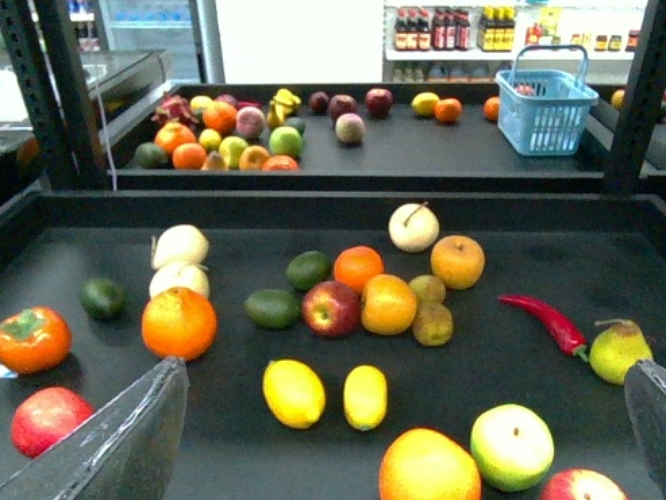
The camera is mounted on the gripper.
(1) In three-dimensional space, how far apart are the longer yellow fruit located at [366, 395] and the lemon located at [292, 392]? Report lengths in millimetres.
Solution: 84
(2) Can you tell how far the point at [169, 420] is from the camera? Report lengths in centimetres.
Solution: 9.4
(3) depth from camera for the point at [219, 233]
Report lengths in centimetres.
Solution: 102.3
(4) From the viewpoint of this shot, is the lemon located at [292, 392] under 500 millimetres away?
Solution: no
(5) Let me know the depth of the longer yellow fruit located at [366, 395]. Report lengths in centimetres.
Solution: 60.8
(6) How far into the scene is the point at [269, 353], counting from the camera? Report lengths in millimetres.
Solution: 735
